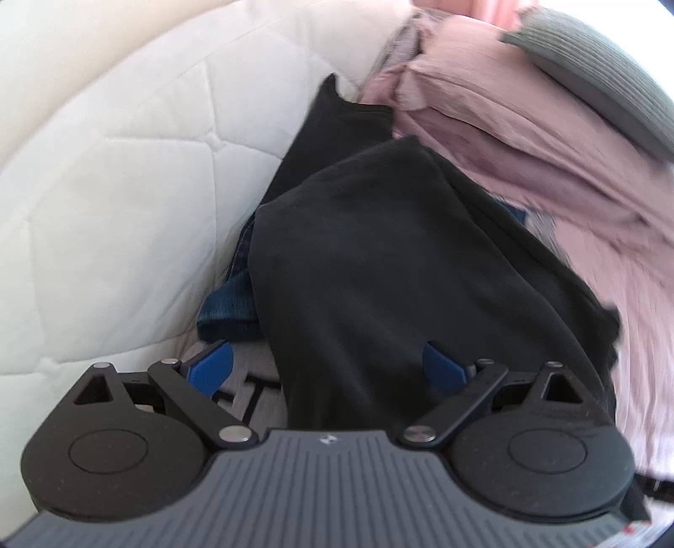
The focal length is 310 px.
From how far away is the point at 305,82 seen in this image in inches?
13.54

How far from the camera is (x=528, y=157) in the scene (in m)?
0.41

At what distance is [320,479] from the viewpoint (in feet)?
0.15

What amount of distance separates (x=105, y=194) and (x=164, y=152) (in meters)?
0.06

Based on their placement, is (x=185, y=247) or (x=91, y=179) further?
(x=185, y=247)

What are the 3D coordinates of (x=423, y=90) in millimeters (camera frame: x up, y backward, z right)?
(265, -406, 144)

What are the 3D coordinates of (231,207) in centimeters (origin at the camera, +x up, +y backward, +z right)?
(5.3, -27.6, -9.0)

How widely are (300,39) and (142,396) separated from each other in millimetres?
423

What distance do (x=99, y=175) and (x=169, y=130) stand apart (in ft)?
0.23

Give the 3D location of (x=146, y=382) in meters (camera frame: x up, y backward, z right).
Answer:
(-0.037, -0.082, -0.058)

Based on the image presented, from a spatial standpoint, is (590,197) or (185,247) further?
(590,197)

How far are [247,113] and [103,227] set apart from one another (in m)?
0.18

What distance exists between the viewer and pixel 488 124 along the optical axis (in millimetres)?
401

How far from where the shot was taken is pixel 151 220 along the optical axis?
0.684 feet

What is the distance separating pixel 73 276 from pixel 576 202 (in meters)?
0.67

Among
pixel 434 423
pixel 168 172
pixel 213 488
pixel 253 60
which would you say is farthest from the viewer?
pixel 253 60

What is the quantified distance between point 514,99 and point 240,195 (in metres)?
0.46

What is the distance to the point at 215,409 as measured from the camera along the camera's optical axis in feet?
0.23

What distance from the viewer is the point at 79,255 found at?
16.5 cm

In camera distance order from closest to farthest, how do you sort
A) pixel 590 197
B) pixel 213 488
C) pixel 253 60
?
1. pixel 213 488
2. pixel 253 60
3. pixel 590 197

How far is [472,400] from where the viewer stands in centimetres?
7.1

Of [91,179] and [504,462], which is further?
[91,179]

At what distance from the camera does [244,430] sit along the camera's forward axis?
61 millimetres
